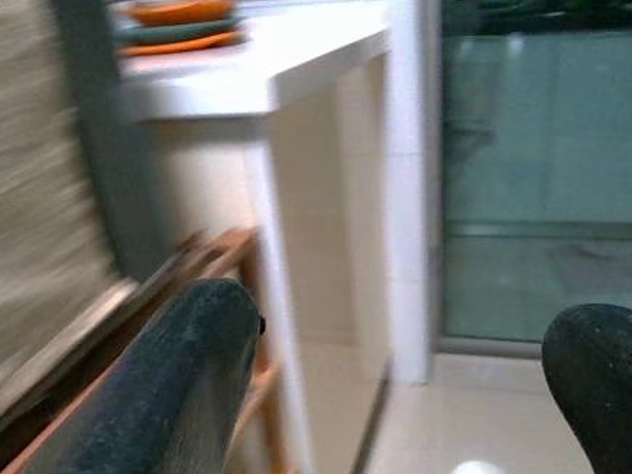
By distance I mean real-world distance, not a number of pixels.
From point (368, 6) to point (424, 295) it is 20.2 inches.
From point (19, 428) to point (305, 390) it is 15.8 inches.
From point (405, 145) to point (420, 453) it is 21.8 inches.
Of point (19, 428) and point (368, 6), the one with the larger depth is point (368, 6).
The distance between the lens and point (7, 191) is 14.0 inches.
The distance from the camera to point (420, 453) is 41.1 inches.
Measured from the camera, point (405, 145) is 39.9 inches away.
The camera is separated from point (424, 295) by 43.2 inches.
